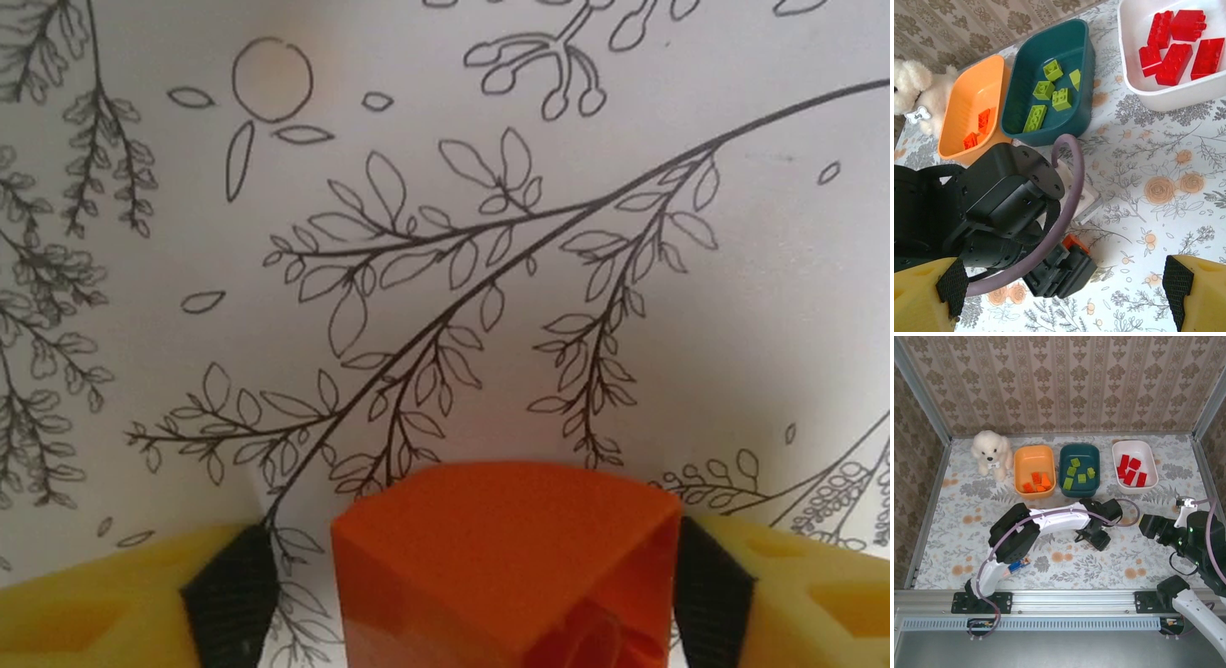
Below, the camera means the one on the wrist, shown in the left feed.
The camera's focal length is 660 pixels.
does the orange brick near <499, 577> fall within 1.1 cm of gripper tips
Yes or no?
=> no
